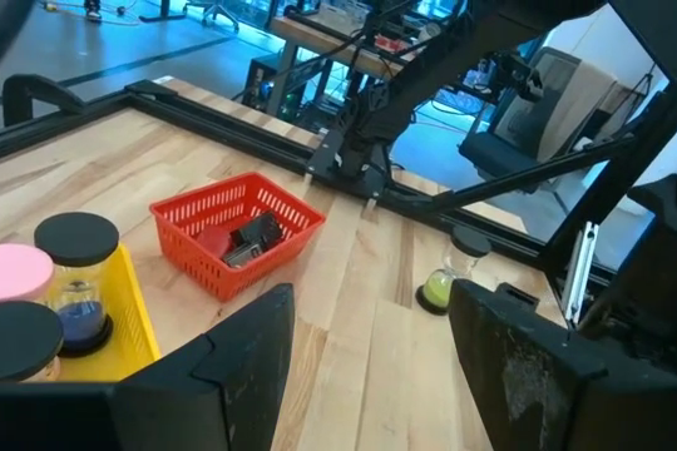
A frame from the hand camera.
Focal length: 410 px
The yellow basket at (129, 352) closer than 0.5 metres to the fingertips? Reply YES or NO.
YES
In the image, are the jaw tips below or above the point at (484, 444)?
above
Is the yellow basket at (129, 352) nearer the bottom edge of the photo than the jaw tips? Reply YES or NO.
YES
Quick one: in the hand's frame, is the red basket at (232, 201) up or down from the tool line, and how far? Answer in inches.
3.0 inches down
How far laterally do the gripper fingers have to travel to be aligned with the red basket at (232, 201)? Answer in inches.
5.4 inches left
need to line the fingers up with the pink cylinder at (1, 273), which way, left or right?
left
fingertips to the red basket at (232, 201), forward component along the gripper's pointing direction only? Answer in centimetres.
36.3 centimetres
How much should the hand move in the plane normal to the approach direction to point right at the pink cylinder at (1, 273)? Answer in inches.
7.6 inches left, then 1.6 inches down
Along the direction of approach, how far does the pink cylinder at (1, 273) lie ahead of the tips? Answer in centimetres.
9.9 centimetres
